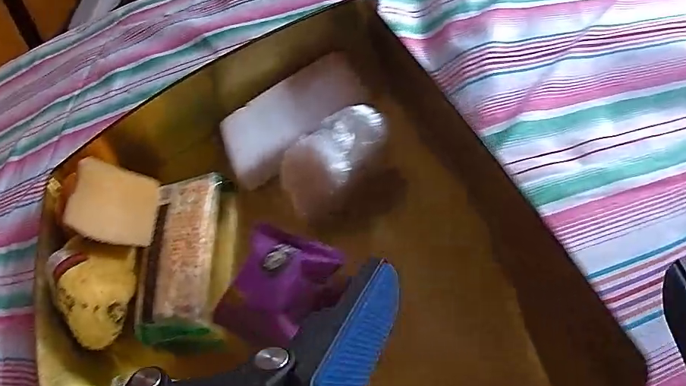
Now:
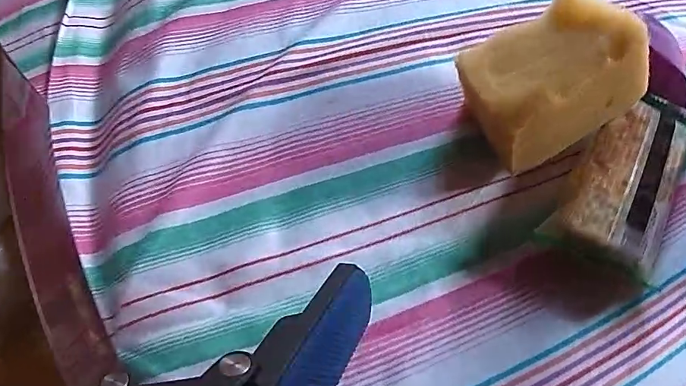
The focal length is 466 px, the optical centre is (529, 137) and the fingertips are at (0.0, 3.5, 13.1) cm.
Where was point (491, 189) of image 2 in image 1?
out of view
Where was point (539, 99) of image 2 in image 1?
out of view
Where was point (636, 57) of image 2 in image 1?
out of view
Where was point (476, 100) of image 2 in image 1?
out of view
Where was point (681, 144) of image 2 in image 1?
out of view
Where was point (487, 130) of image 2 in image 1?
out of view
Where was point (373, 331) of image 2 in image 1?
[683, 177]
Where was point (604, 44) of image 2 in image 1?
out of view
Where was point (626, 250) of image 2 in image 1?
out of view
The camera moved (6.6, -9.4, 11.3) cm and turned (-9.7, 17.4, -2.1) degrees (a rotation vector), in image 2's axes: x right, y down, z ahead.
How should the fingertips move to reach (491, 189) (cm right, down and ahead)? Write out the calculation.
Match in image 1: out of view, so can't triangulate
Depth by eye ≈ 20.5 cm
Right of the camera = (x - centre x) · depth / focal length = (491 - 529) · 20.5 / 466 = -1.7 cm
Down from the camera = (y - centre y) · depth / focal length = (189 - 137) · 20.5 / 466 = 2.3 cm
From the fingertips = (right, down, depth) - fingertips = (-1.7, 2.3, 20.5) - (0.0, 3.5, 13.1) = (-1.7, -1.2, 7.4) cm
Between the fingers? no
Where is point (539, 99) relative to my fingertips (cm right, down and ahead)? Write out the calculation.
Match in image 1: out of view, so can't triangulate
Depth by eye ≈ 18.1 cm
Right of the camera = (x - centre x) · depth / focal length = (539 - 529) · 18.1 / 466 = 0.4 cm
Down from the camera = (y - centre y) · depth / focal length = (99 - 137) · 18.1 / 466 = -1.5 cm
From the fingertips = (right, down, depth) - fingertips = (0.4, -1.5, 18.1) - (0.0, 3.5, 13.1) = (0.4, -5.0, 5.0) cm
Between the fingers? no
